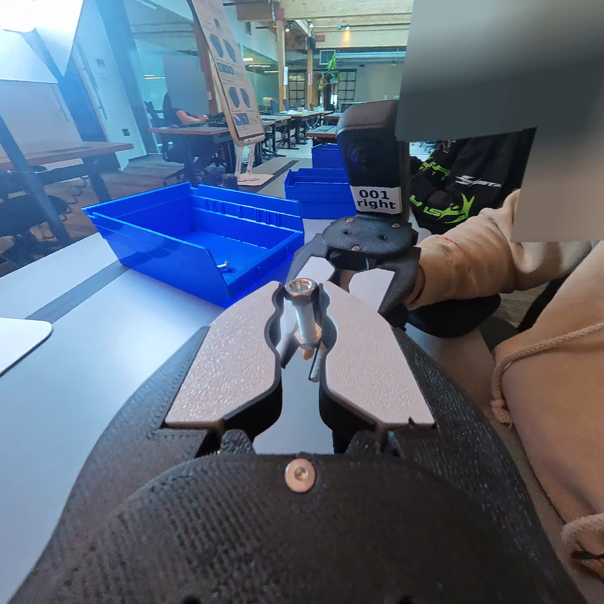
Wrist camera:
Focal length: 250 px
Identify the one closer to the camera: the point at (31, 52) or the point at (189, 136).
the point at (31, 52)
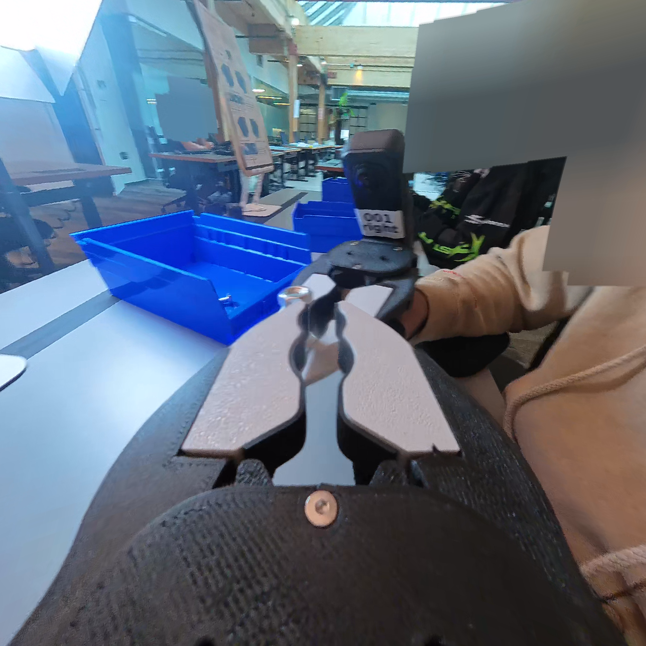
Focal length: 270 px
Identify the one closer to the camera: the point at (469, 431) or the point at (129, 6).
the point at (469, 431)
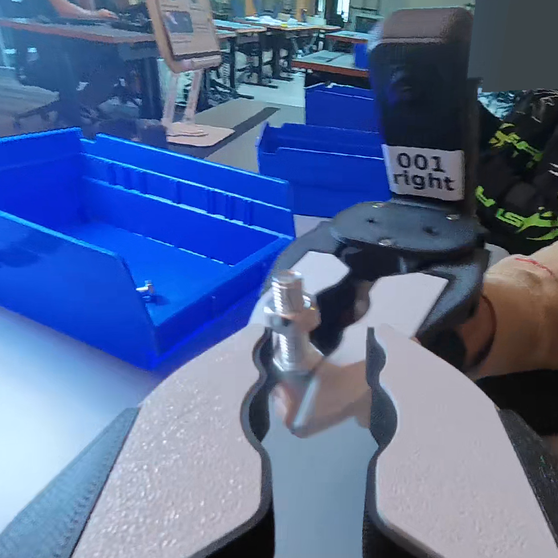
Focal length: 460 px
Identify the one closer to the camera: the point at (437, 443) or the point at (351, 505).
the point at (437, 443)
